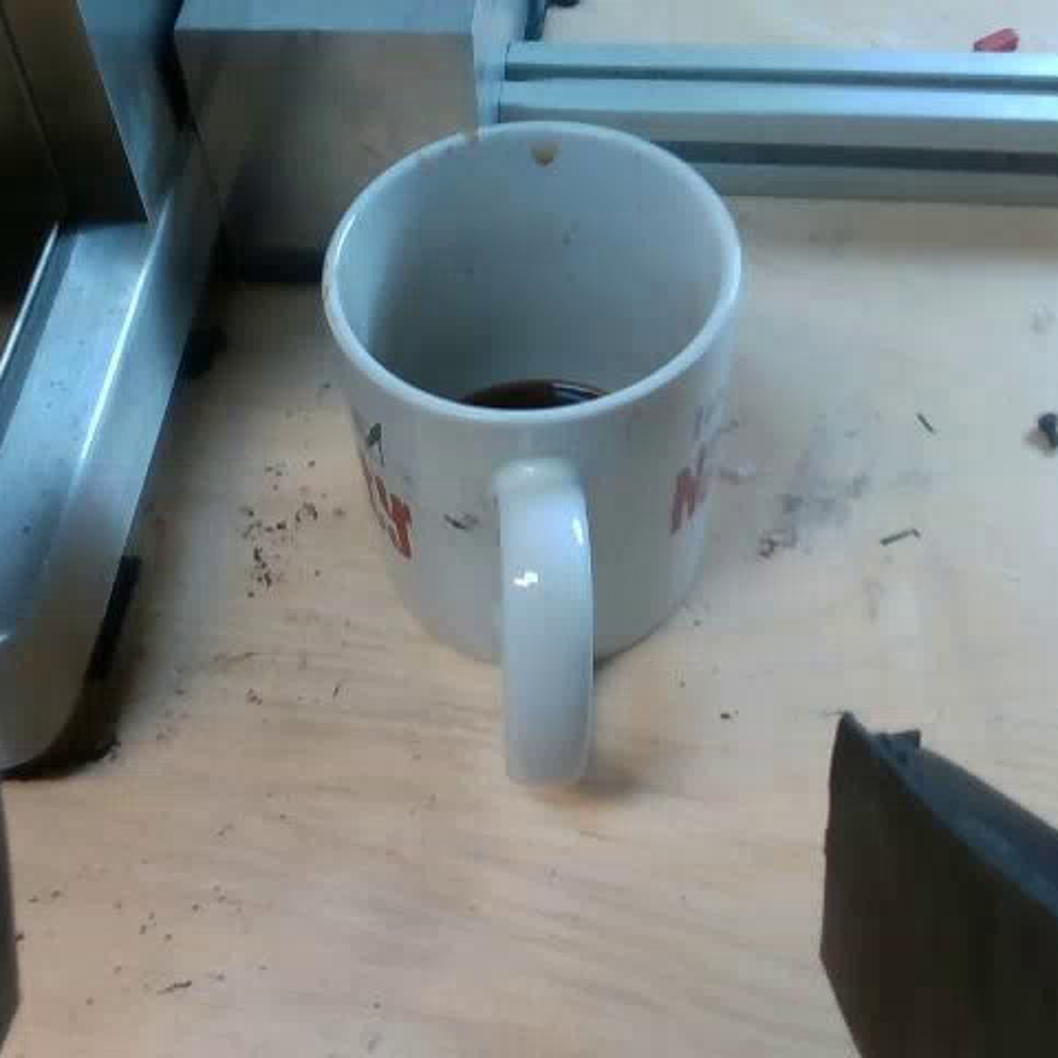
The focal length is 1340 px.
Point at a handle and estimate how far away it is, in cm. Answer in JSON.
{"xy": [545, 534], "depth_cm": 24.7}
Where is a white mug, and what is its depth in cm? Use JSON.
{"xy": [554, 252], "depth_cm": 31.2}
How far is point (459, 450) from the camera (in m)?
0.257
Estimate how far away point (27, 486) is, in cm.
30.1
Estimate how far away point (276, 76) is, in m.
0.349
